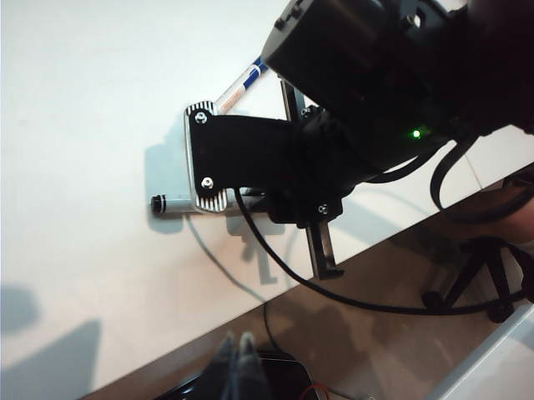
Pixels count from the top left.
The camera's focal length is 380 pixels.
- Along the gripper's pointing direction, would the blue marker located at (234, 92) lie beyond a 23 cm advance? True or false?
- true
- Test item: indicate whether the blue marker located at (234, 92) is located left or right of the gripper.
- left
